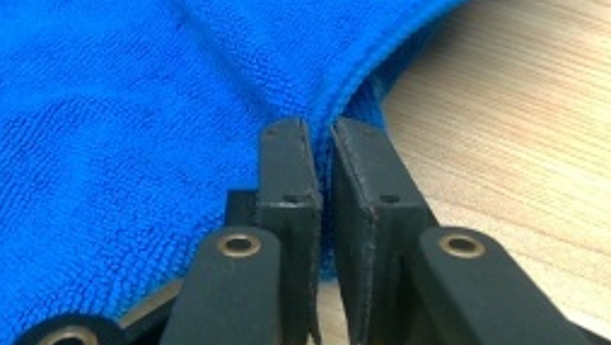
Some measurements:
Question: Does the camera see the point at <327, 114> from a shorter distance than the cloth @ <61, 80>? True or false?
Answer: True.

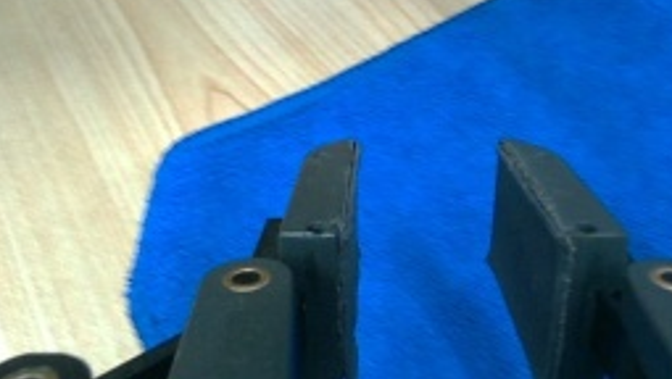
Question: Does the camera see the point at <117, 317> from a shorter distance than the point at <30, 101>? True or false?
Answer: True.

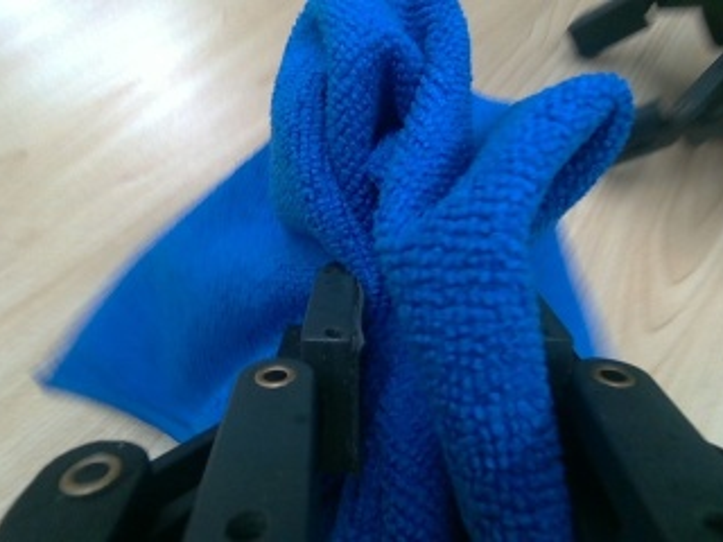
Question: Does the camera see the point at <123, 251> from a shorter distance than the point at <572, 518>? True or false?
Answer: False.

